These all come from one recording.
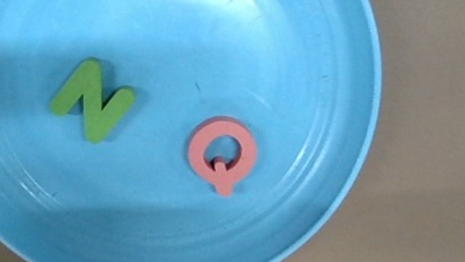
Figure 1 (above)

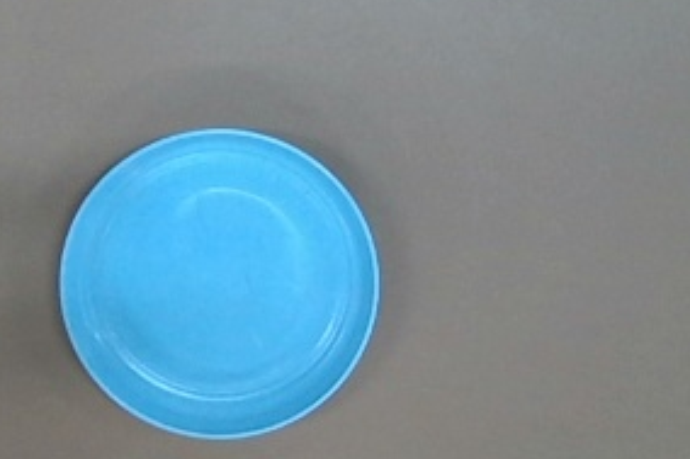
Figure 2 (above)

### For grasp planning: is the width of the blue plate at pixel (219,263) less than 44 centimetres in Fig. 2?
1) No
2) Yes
2) Yes

